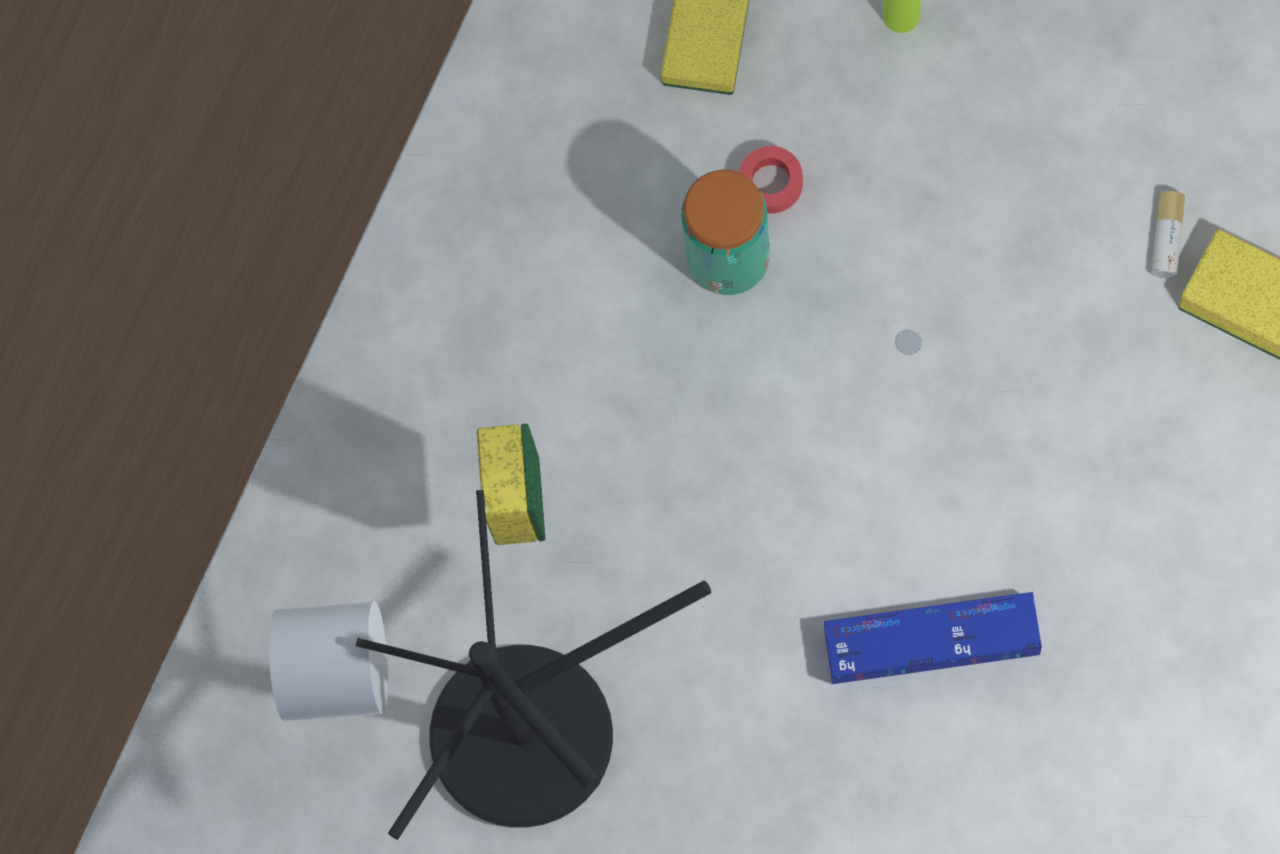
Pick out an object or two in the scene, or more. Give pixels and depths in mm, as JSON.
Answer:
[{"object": "coin", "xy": [908, 342], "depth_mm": 3105}]

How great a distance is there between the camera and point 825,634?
302.4 centimetres

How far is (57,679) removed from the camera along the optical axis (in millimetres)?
3793

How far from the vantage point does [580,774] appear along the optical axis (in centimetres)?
268.1

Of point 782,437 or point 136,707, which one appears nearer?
point 782,437

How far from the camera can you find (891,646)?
3.008 meters

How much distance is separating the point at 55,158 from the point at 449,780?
1171mm

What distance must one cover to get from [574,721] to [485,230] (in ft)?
1.409

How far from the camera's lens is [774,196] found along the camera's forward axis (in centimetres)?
312.6

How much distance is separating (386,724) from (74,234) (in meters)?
1.044

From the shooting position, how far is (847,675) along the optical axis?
3.009 meters

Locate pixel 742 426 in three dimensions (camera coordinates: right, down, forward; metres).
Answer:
(0.085, 0.000, 3.097)

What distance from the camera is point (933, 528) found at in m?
3.066

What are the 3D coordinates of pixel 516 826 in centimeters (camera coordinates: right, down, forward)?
(-9.9, 32.2, 301.4)

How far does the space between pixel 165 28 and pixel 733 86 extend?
1.005m

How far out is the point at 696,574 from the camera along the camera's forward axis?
10.063 feet

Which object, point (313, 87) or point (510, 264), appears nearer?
point (510, 264)
